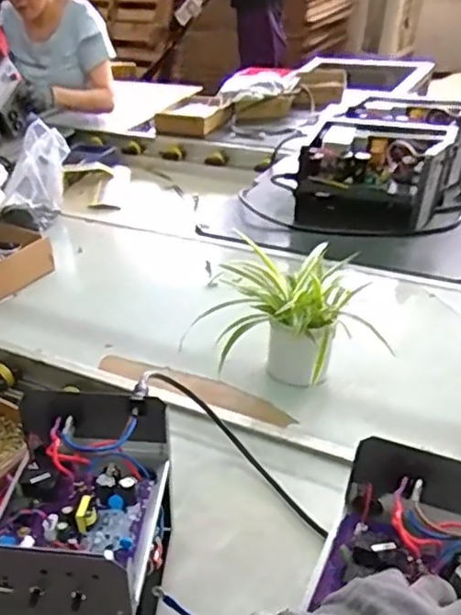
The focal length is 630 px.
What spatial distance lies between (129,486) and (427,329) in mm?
696

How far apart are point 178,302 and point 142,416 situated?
93.2 cm

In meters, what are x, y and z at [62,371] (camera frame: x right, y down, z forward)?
(-0.270, 0.102, 0.985)

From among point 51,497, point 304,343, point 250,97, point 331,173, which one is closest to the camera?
point 51,497

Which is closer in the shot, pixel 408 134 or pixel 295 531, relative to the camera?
pixel 295 531

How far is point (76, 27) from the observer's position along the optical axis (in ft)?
7.458

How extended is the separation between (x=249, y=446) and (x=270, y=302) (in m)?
0.220

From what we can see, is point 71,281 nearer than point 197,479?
No

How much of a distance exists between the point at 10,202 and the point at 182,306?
18.64 inches

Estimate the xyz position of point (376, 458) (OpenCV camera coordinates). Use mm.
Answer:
(125, 132, 548)

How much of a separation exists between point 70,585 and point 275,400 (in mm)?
530

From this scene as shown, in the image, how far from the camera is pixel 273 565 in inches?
25.79

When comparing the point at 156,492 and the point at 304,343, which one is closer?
the point at 156,492

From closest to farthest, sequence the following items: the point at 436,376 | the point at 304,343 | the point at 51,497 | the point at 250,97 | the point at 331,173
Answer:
the point at 51,497 < the point at 304,343 < the point at 436,376 < the point at 331,173 < the point at 250,97

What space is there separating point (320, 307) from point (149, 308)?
683 millimetres

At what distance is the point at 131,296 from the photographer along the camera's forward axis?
4.971 ft

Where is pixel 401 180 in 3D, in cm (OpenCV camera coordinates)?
(35.1, -25.2, 145.6)

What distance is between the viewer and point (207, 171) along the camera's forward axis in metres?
1.975

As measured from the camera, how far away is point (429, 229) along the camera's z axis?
140.3 cm

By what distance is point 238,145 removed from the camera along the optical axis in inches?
79.11

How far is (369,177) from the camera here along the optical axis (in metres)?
1.446

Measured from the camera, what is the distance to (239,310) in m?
0.955

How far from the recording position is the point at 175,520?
0.709 meters
